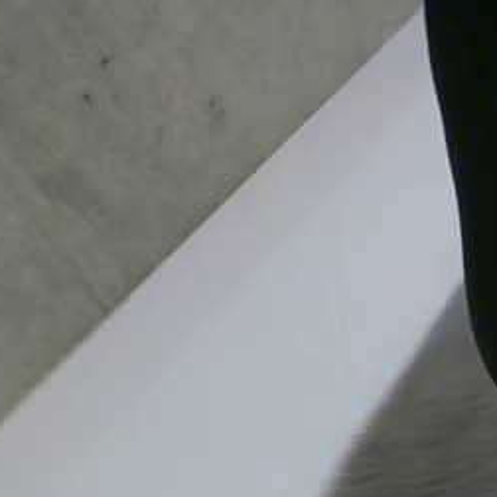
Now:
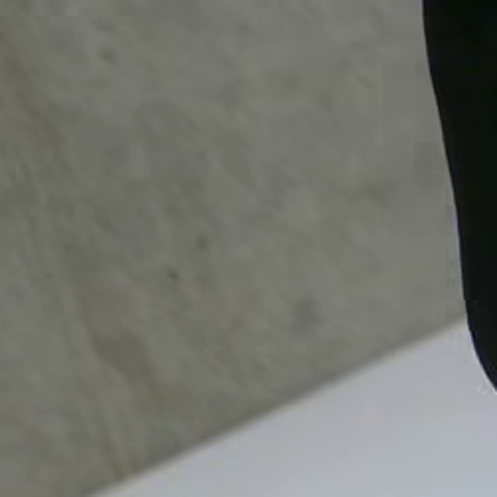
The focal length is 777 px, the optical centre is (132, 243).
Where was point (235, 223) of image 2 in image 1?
[128, 36]
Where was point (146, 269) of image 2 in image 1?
[62, 98]
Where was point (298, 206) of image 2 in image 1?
[177, 8]
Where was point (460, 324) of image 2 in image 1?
[341, 89]
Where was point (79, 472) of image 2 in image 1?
[66, 316]
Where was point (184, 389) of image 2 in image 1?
[134, 208]
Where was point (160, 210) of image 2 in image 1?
[55, 36]
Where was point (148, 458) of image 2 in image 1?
[125, 283]
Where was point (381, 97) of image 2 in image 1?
out of view
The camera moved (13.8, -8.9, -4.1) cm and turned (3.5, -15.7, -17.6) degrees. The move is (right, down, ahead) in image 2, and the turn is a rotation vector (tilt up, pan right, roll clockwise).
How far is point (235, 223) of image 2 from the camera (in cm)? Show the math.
In image 1: (128, 36)
Lens distortion: small
Corrected for the turn = (128, 36) rotated by (-3.5, 15.7, 17.6) degrees = (400, 119)
Parallax in x = 400 - 235 = 165 px
Pixels from centre = 400 - 132 = 268 px
Depth = (focal length * move right - pixels from centre * move ahead) / parallax = (777 * 13.8 - 268 * (-4.1)) / 165 = (10722.6 - (-1098.8)) / 165 = 11821.4 / 165 = 71.6 cm
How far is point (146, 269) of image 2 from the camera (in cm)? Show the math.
In image 1: (62, 98)
Lens distortion: small
Corrected for the turn = (62, 98) rotated by (-3.5, 15.7, 17.6) degrees = (314, 162)
Parallax in x = 314 - 146 = 168 px
Pixels from centre = 314 - 132 = 182 px
Depth = (focal length * move right - pixels from centre * move ahead) / parallax = (777 * 13.8 - 182 * (-4.1)) / 168 = (10722.6 - (-746.2)) / 168 = 11468.8 / 168 = 68.3 cm
